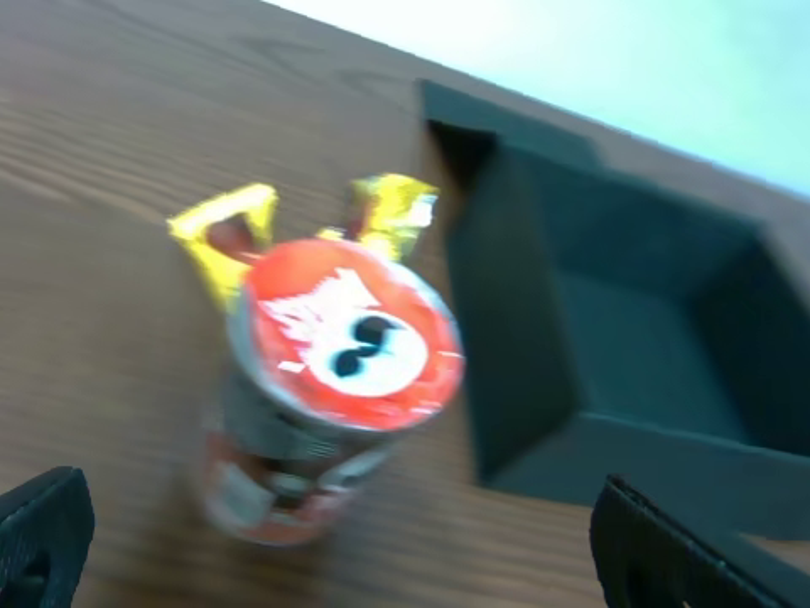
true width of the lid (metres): 0.068
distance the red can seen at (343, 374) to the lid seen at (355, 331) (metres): 0.017
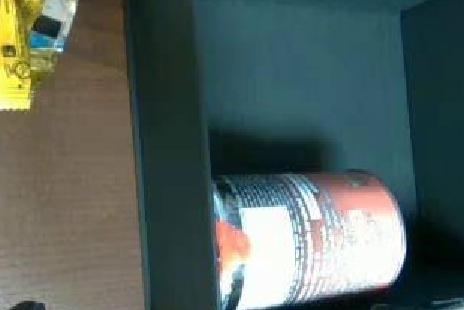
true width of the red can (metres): 0.058
